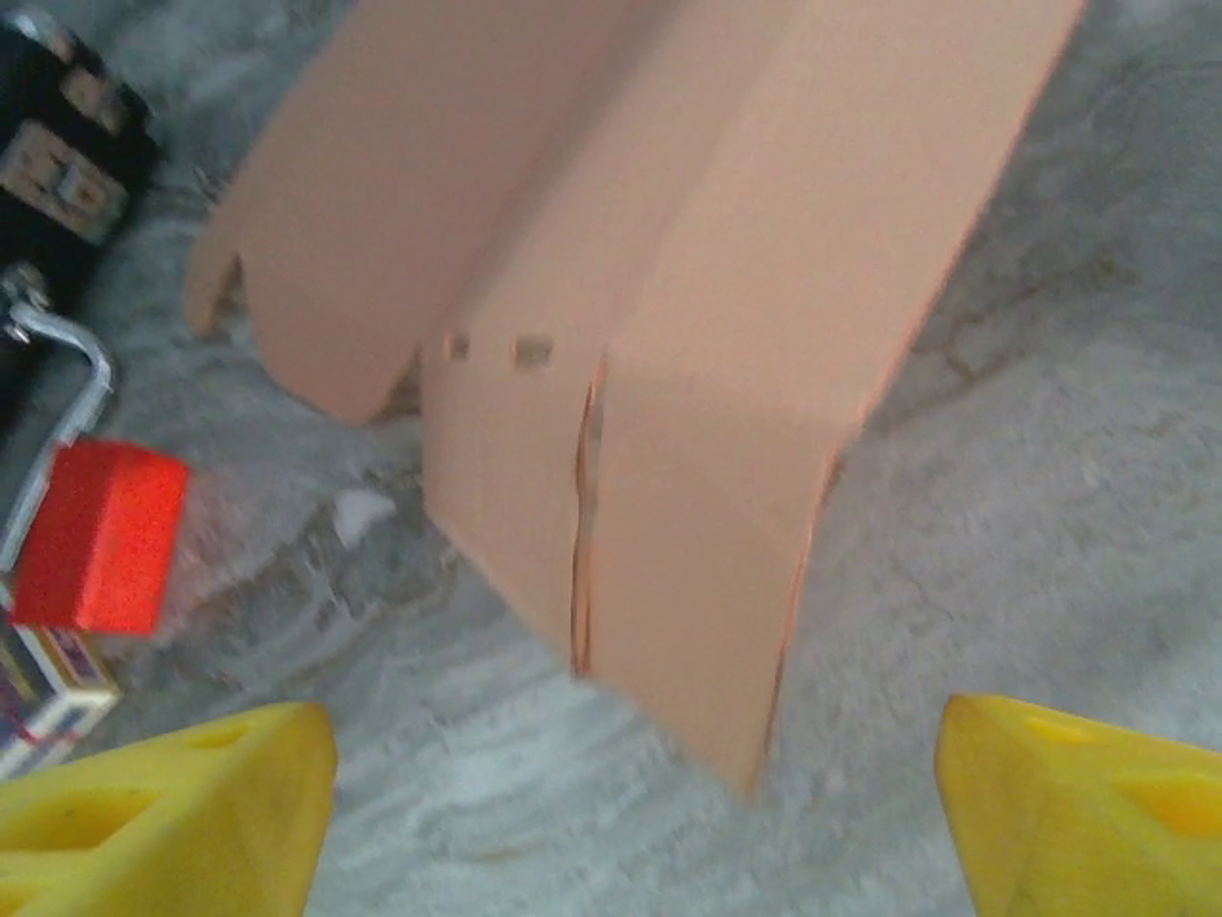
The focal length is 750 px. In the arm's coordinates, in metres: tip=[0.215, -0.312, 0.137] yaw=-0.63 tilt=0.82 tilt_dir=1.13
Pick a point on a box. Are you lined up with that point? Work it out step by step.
Box: at (58, 688)
Where the gripper would land if lowered straight down: (719, 738)
Error right in the image ≈ -0.203 m
Error up in the image ≈ 0.014 m
Image right, in the arm's axes = (cos(yaw), sin(yaw)) = (cos(-0.63), sin(-0.63)) = (0.808, -0.589)
Image up, in the arm's axes = (-sin(yaw), cos(yaw)) = (0.589, 0.808)
Move = error right × image right + error up × image up = -0.203 × (0.808, -0.589) + 0.014 × (0.589, 0.808) = (-0.156, 0.131) m
New position = tip + move = (0.215, -0.312) + (-0.156, 0.131) = (0.059, -0.181) m
Length of the move = √((-0.156)² + 0.131²) = 0.204 m
Lined up (within 0.02 m)? 0.204 ≥ 0.02, so no
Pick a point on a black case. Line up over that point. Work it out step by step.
Black case: at (79, 157)
Where the gripper would land if lowered straight down: (719, 738)
Error right in the image ≈ -0.228 m
Error up in the image ≈ 0.204 m
Image right, in the arm's axes = (cos(yaw), sin(yaw)) = (cos(-0.63), sin(-0.63)) = (0.808, -0.589)
Image up, in the arm's axes = (-sin(yaw), cos(yaw)) = (0.589, 0.808)
Move = error right × image right + error up × image up = -0.228 × (0.808, -0.589) + 0.204 × (0.589, 0.808) = (-0.064, 0.299) m
New position = tip + move = (0.215, -0.312) + (-0.064, 0.299) = (0.151, -0.013) m
Length of the move = √((-0.064)² + 0.299²) = 0.306 m
Lined up already (within 0.02 m)? 0.306 ≥ 0.02, so no
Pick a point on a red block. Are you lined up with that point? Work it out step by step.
Red block: at (100, 545)
Where the gripper would land if lowered straight down: (719, 738)
Error right in the image ≈ -0.187 m
Error up in the image ≈ 0.055 m
Image right, in the arm's axes = (cos(yaw), sin(yaw)) = (cos(-0.63), sin(-0.63)) = (0.808, -0.589)
Image up, in the arm's axes = (-sin(yaw), cos(yaw)) = (0.589, 0.808)
Move = error right × image right + error up × image up = -0.187 × (0.808, -0.589) + 0.055 × (0.589, 0.808) = (-0.119, 0.155) m
New position = tip + move = (0.215, -0.312) + (-0.119, 0.155) = (0.096, -0.157) m
Length of the move = √((-0.119)² + 0.155²) = 0.195 m
Lined up (within 0.02 m)? 0.195 ≥ 0.02, so no
